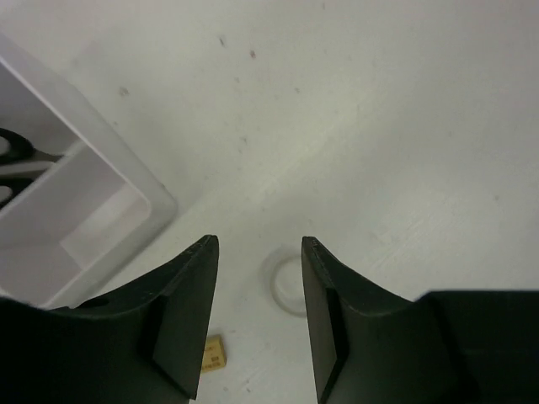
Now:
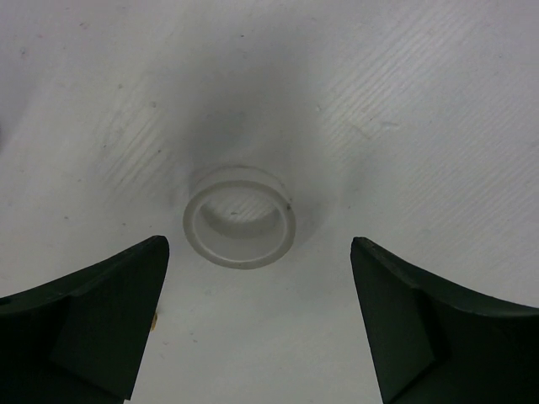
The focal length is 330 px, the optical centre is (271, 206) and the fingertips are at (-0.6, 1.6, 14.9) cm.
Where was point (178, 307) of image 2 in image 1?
[243, 355]
